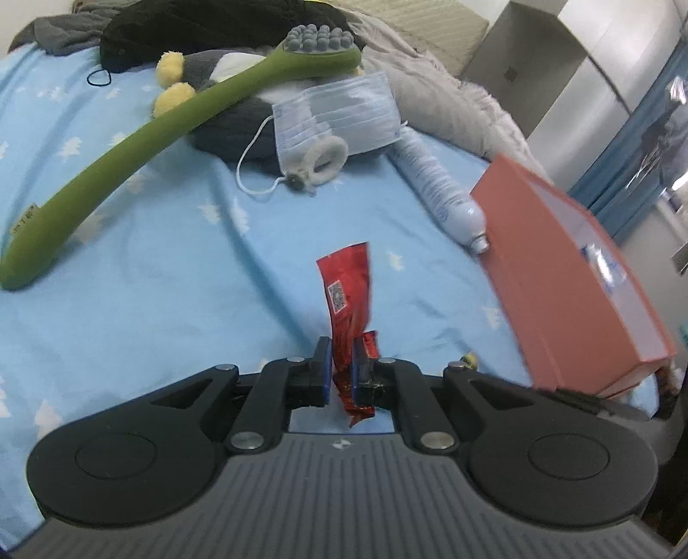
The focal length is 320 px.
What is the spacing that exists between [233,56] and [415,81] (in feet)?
1.486

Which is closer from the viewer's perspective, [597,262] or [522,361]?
[597,262]

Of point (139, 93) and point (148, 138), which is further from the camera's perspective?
point (139, 93)

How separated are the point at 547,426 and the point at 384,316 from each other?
21.4cm

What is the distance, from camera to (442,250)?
0.383 m

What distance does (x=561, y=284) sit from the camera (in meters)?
0.291

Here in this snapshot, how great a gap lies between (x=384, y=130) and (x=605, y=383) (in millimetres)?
381

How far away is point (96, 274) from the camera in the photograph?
178mm

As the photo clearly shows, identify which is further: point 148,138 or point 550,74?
point 550,74

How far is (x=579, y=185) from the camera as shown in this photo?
1.991 meters

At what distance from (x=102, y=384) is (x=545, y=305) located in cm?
40.1

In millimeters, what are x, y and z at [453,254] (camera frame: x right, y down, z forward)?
(135, -19, 388)

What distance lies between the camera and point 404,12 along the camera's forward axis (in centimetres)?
141.6

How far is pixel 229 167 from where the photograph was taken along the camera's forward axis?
297mm

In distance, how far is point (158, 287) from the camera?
0.652 feet

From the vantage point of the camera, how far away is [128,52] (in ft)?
1.155

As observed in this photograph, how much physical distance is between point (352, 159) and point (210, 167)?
0.206 metres

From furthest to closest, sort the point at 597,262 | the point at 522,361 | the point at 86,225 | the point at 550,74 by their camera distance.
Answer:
the point at 550,74 > the point at 522,361 > the point at 597,262 > the point at 86,225

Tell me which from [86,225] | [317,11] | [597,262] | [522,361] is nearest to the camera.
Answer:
[86,225]

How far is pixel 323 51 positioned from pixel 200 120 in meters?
0.167

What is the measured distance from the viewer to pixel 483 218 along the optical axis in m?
0.396

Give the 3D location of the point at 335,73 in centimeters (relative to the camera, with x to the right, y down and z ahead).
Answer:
(-1.1, -22.7, 32.4)

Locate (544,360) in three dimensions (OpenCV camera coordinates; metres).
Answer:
(0.214, 0.097, 0.289)
